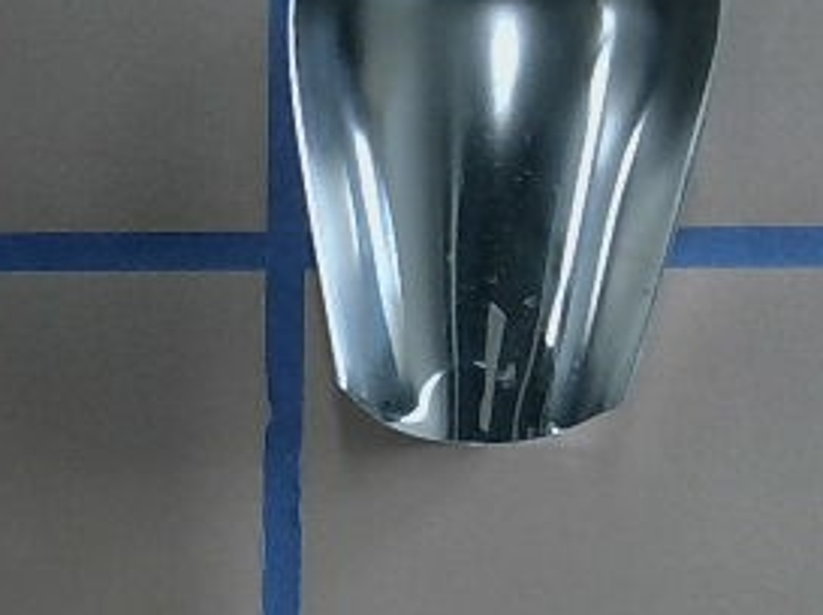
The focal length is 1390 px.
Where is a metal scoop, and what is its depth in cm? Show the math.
Location: (507, 104)
Edges: (290, 85), (706, 85)
Size in pixels = 706 − 290 = 416 px
Actual size ≈ 9.4 cm
Distance from the camera = focal length × actual size ÷ size in pixels = 1390 × 9.4 ÷ 416 = 31.4 cm
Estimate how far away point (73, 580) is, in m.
0.37
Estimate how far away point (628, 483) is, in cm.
35.3
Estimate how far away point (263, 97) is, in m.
0.36
